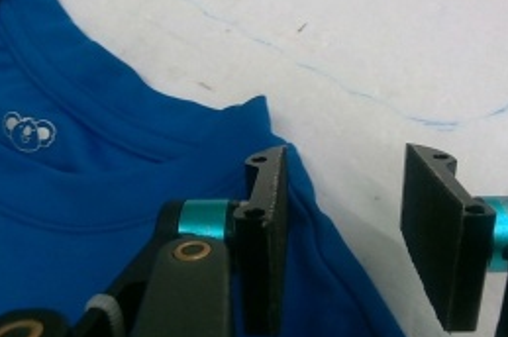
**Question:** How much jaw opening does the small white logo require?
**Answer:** Around 1.1 centimeters, I'd say.

